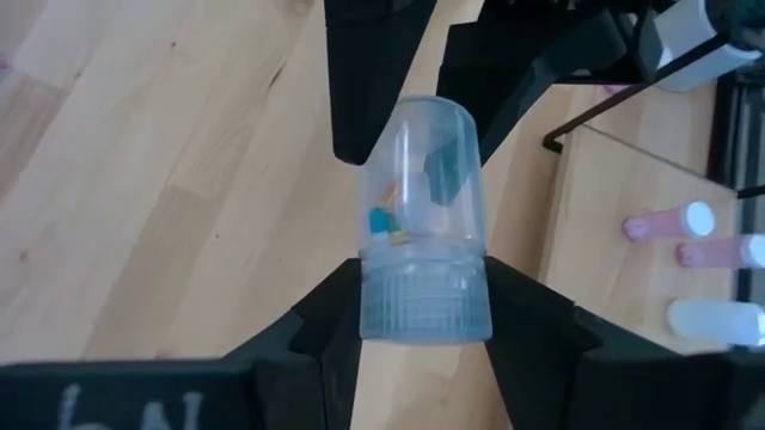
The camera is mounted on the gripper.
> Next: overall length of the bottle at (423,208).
2.4 in
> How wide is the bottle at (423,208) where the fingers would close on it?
1.2 in
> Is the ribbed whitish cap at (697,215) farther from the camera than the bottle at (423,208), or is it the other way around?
the ribbed whitish cap
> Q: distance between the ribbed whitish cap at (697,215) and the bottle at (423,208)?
12.4 in
